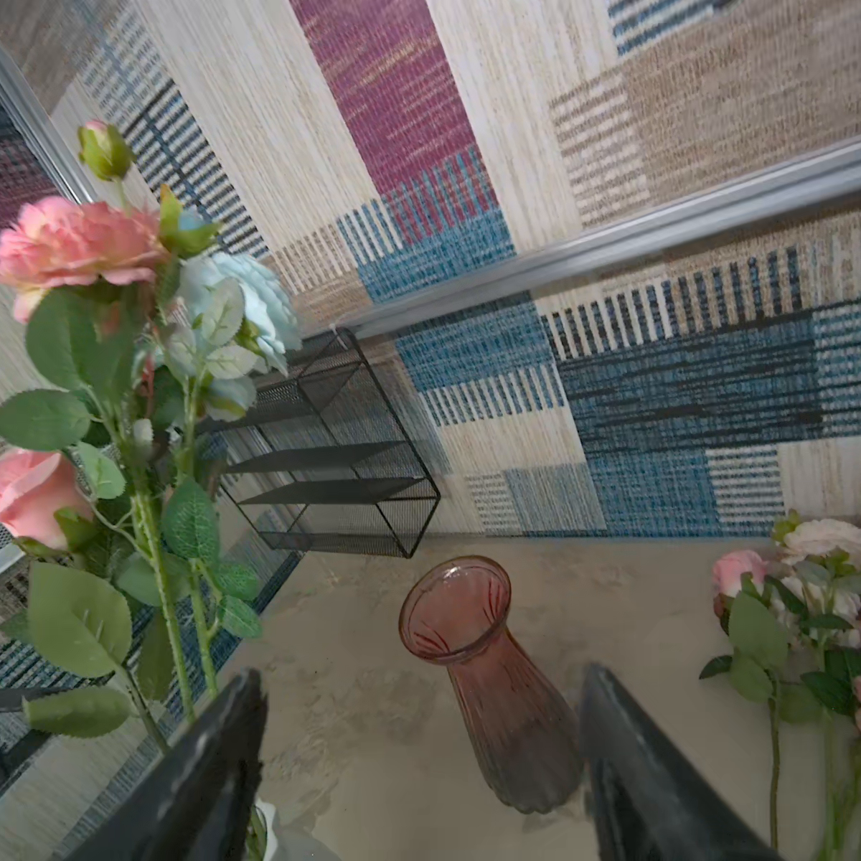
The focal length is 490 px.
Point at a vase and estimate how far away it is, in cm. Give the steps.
Location: (518, 715)
Edge pixels: (435, 567), (551, 809)
Apparent size = √((551 − 435)² + (809 − 567)²) = 268 px
True size ≈ 23.2 cm
Depth = focal length × true size / apparent size = 490 × 23.2 / 268 = 42.4 cm
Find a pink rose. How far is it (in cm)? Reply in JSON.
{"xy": [25, 486], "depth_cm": 24.9}
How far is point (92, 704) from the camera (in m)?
0.268
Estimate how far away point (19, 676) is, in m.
0.663
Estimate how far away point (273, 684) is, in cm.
72.9
